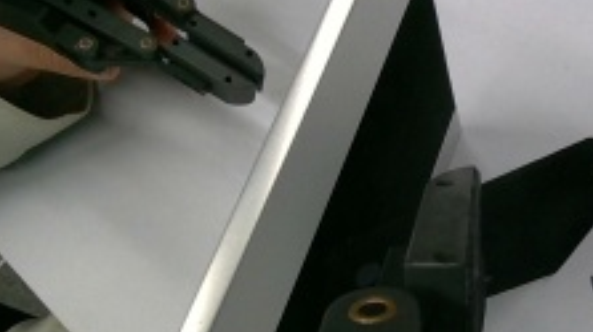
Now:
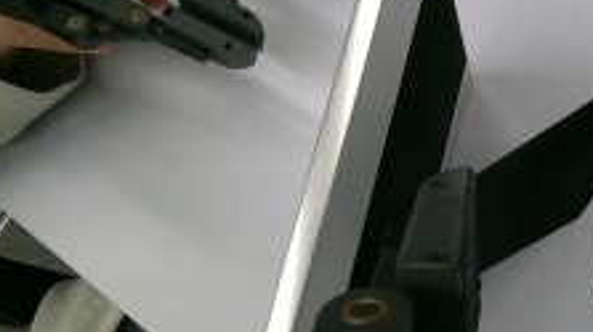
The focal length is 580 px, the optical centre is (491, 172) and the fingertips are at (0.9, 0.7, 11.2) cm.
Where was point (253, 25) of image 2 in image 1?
[255, 63]
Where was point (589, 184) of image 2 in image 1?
[567, 238]
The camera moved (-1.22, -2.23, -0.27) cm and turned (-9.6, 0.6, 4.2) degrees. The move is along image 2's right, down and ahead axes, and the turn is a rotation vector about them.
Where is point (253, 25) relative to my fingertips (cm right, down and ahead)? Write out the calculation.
Match in image 1: (255, 63)
Lens distortion: small
Without the rotation = (255, 63) rotated by (9.6, -0.6, -4.2) degrees = (226, -23)
Disparity in y = -23 - 25 = -48 px
Pixels from centre = -23 - 172 = -195 px
Depth = (focal length * move down - pixels from centre * move ahead) / disparity = (580 * (-2.23) - (-195) * (-0.27)) / (-48) = (-1293.4 - 52.65) / (-48) = -1346.05 / (-48) = 28.0 cm
Right of the camera = (x - centre x) * depth / focal length = (253 - 491) * 28.0 / 580 = -11.5 cm
Down from the camera = (y - centre y) * depth / focal length = (25 - 172) * 28.0 / 580 = -7.1 cm
From the fingertips = (right, down, depth) - fingertips = (-11.5, -7.1, 28.0) - (0.9, 0.7, 11.2) = (-12.4, -7.8, 16.8) cm
Is that point where the fingertips would close? no
